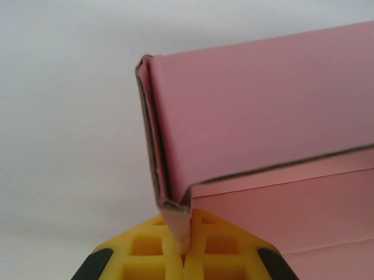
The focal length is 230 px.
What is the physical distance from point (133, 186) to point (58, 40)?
0.17m

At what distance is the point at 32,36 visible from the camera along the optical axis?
9.13 inches

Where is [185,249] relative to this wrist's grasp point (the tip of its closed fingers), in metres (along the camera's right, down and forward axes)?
(-0.002, -0.005, -0.031)

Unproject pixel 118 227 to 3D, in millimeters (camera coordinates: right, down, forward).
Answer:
(-58, 77, 200)

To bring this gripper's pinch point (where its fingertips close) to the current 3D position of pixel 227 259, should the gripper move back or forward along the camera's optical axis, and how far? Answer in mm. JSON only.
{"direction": "back", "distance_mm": 34}

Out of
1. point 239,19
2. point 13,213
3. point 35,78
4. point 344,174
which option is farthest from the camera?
point 239,19

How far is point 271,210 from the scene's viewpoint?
10.3 centimetres

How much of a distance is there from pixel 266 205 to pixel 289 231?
0.052 ft

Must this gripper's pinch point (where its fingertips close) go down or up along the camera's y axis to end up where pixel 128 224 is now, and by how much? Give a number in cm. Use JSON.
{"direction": "down", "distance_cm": 4.1}

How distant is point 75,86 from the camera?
0.743 feet

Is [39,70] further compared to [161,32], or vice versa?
[161,32]

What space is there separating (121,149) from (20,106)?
10.2cm

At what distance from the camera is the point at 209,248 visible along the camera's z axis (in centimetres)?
7.0

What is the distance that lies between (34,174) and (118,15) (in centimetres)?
19.0

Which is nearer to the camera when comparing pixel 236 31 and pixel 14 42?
pixel 14 42

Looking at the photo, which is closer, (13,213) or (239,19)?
(13,213)

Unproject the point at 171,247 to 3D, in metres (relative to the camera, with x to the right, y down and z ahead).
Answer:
(-0.004, 0.031, 0.065)

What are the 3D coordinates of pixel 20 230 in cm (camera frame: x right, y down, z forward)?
(-13.5, 7.5, 18.7)

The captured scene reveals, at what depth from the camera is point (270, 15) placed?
30.0 centimetres

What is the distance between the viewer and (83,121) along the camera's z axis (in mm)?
219

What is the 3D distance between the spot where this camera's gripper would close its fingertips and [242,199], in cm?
2.7

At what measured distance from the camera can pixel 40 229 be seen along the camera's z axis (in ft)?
0.62

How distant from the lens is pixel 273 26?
0.972ft

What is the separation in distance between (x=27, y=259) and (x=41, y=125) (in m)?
0.11

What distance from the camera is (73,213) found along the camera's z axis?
19.7 centimetres

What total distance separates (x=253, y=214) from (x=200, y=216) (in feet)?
0.10

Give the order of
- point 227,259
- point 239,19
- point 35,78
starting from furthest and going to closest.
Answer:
point 239,19 > point 35,78 > point 227,259
